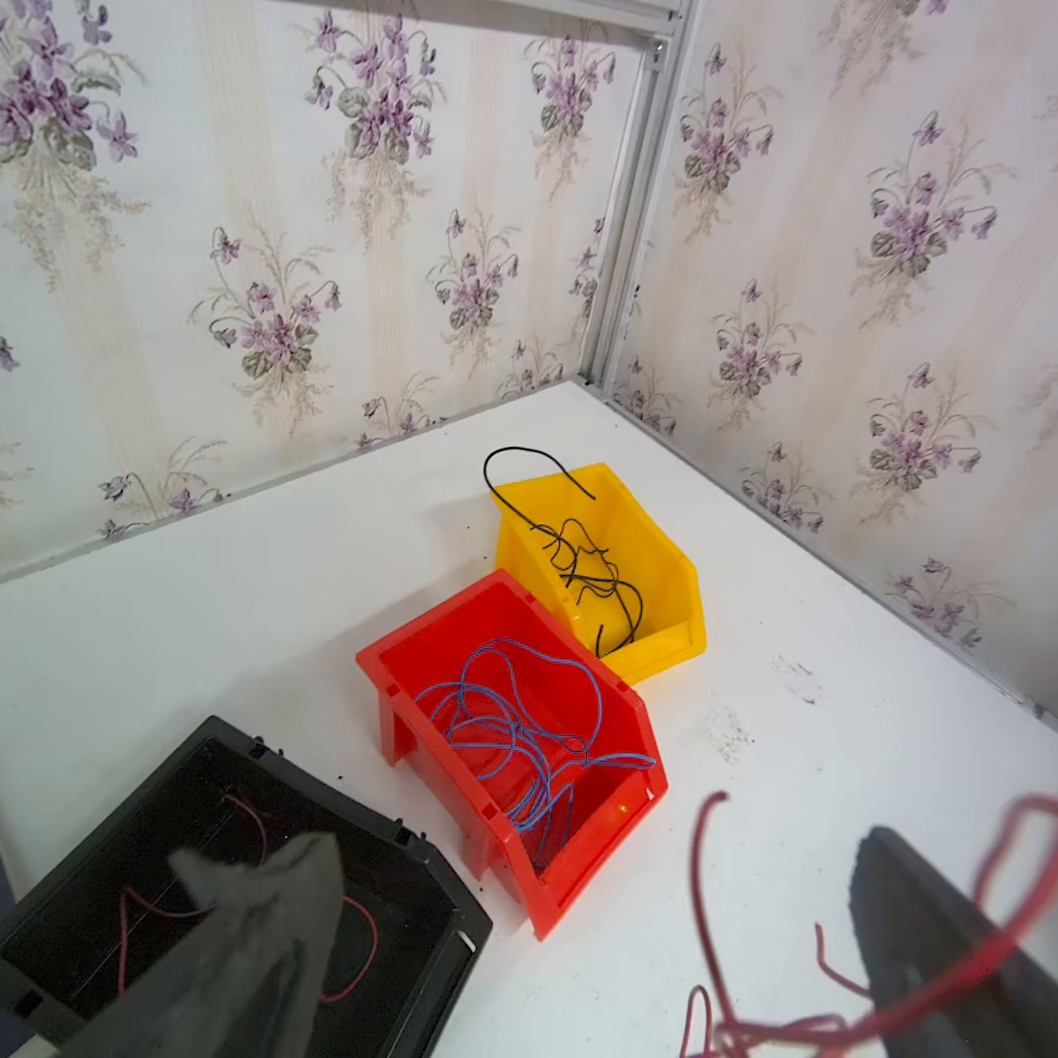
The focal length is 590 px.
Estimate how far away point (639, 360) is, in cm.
84.5
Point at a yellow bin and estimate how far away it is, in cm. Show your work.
Position in the image: (666, 587)
Opposite edges: (521, 481), (679, 663)
Span in pixels = √((679 - 521)² + (663 - 481)²) = 241 px
Physical span ≈ 19.5 cm
Distance from the camera = focal length × physical span / span in pixels = 590 × 19.5 / 241 = 47.7 cm
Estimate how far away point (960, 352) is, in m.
0.598
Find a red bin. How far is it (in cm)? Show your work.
Position in the image: (579, 872)
Opposite edges: (402, 628), (618, 846)
Span in pixels = √((618 - 402)² + (846 - 628)²) = 307 px
Physical span ≈ 18.5 cm
Distance from the camera = focal length × physical span / span in pixels = 590 × 18.5 / 307 = 35.6 cm
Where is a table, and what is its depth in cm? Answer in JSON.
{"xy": [221, 596], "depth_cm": 46.1}
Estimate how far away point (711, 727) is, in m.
0.476
